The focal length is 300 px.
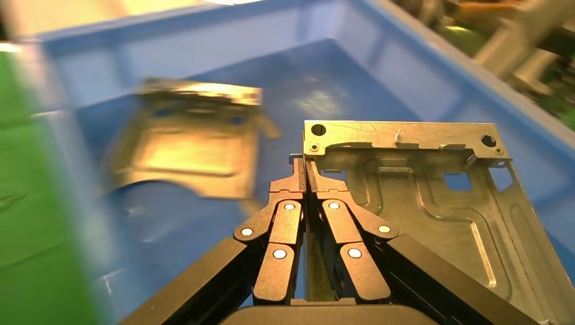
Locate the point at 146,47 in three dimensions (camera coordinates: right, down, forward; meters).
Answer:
(-0.133, -0.111, 0.274)

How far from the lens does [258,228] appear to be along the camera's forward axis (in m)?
0.102

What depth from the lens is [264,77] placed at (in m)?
0.329

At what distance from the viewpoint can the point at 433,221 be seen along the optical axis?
0.160 metres

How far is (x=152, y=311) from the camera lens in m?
0.072

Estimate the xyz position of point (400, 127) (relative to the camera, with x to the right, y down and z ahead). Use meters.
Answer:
(0.064, -0.022, 0.171)

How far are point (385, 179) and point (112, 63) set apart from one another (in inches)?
10.14

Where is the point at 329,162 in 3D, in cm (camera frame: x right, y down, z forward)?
(2.4, -0.2, 17.2)

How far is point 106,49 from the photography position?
256 millimetres

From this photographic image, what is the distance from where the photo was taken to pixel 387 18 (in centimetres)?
30.4

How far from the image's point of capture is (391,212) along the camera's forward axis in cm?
16.2

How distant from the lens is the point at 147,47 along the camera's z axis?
0.898 feet

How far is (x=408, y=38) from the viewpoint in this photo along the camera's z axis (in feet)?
0.962
